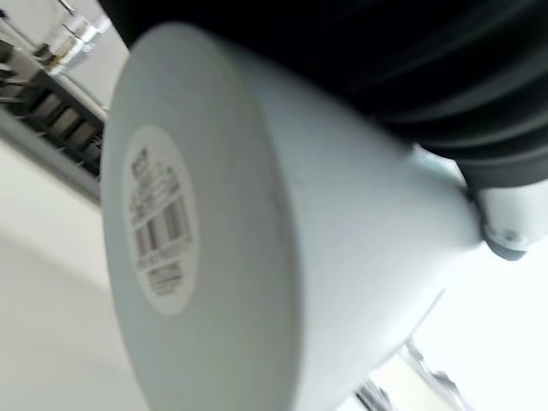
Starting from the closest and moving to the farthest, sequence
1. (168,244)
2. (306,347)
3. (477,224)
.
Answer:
(306,347) → (168,244) → (477,224)

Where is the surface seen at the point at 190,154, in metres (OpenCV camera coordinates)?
(-0.020, -0.015, 0.060)

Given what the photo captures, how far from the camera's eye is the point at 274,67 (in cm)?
5.5

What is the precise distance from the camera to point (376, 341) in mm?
61

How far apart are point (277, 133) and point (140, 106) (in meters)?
0.04

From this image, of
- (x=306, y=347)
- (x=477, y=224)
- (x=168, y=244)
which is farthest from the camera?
(x=477, y=224)

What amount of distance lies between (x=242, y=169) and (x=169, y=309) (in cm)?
4.5

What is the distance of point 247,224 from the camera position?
53 millimetres

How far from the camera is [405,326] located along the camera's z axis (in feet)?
0.23

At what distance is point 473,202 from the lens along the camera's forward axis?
0.09 meters

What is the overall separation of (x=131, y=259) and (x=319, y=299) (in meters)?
0.06

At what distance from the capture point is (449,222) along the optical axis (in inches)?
3.16

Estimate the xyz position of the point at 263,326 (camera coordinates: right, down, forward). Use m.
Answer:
(-0.003, 0.021, 0.053)

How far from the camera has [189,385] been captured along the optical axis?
6.6 cm

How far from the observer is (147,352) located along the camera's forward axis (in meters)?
0.08

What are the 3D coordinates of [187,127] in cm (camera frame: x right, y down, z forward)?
(-2.1, -2.1, 6.0)

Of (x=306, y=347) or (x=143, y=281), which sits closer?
(x=306, y=347)

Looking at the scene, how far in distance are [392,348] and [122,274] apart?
85 millimetres

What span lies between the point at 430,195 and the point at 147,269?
8.3cm

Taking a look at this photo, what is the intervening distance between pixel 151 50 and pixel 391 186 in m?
0.07

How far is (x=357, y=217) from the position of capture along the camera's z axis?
2.25 inches

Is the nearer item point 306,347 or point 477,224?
point 306,347
